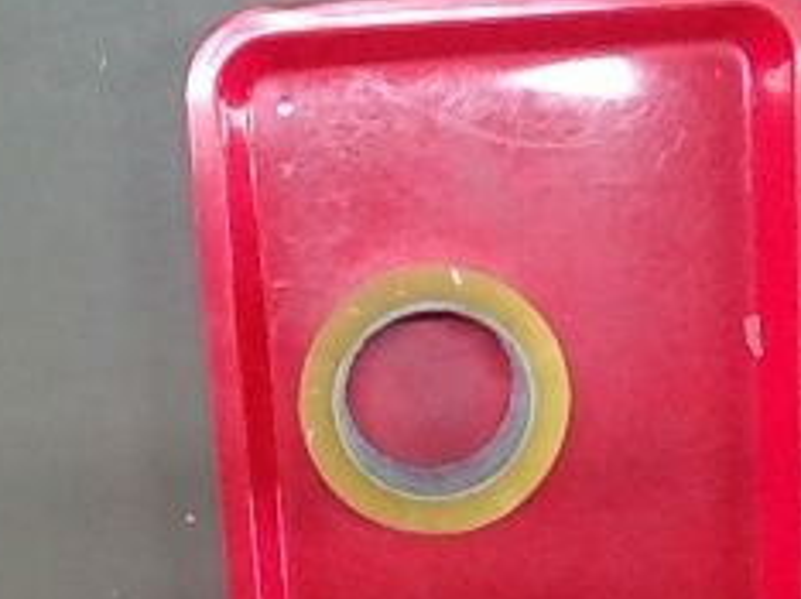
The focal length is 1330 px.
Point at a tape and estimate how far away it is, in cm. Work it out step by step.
Pixel: (436, 511)
Edges: (302, 400), (569, 400)
Apparent size = 569 − 302 = 267 px
Actual size ≈ 10.9 cm
Distance = focal length × actual size / apparent size = 1330 × 10.9 / 267 = 54.3 cm
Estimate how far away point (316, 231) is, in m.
0.581
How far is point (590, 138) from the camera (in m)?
0.572
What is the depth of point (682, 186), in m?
0.575
